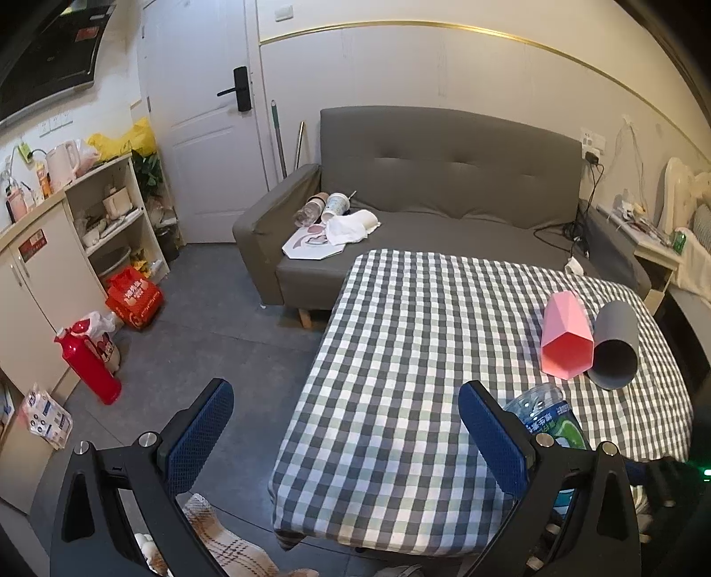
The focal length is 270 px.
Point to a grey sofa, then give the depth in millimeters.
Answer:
[445, 200], 990 millimeters

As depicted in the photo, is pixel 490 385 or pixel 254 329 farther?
pixel 254 329

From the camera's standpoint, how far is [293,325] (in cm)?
104.5

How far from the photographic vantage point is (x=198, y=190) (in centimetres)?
140.1

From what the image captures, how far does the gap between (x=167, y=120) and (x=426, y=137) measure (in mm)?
1476

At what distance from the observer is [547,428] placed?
5.07 inches

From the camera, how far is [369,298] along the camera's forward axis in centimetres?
34.5

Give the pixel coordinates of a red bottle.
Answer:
[89, 360]

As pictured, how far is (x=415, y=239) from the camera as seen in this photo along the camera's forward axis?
0.872 m

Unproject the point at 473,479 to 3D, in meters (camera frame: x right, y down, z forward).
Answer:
(0.102, 0.139, 0.166)

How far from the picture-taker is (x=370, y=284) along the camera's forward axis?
367mm

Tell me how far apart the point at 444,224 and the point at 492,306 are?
731 mm

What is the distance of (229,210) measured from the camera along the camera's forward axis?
1.452 meters

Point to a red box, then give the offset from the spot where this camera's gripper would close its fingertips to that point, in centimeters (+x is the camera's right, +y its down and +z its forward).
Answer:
[133,298], offset (-98.8, -6.3, 87.5)

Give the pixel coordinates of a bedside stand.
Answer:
(653, 249)

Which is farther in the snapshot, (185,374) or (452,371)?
(185,374)

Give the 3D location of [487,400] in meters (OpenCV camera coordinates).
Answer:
(0.054, 0.036, 0.088)

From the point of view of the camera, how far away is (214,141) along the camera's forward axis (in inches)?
46.30

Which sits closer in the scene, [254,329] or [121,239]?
[254,329]

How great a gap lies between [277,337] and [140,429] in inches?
25.59

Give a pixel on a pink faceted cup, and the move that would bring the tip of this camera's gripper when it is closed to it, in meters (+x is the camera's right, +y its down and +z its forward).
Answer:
[565,342], offset (0.221, 0.004, 0.075)

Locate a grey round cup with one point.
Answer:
(616,346)

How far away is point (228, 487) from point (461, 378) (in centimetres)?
71.6
